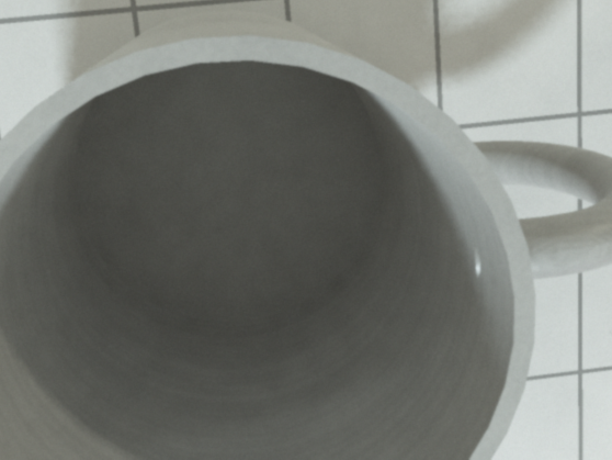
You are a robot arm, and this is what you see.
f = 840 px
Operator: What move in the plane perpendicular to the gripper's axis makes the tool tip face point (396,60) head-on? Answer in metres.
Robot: Right by 0.025m, up by 0.036m
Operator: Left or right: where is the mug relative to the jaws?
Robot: Left
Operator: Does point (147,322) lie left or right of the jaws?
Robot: Left
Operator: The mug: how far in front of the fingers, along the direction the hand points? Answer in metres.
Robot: Roughly 0.114m
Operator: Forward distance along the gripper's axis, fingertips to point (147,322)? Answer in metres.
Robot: Roughly 0.099m
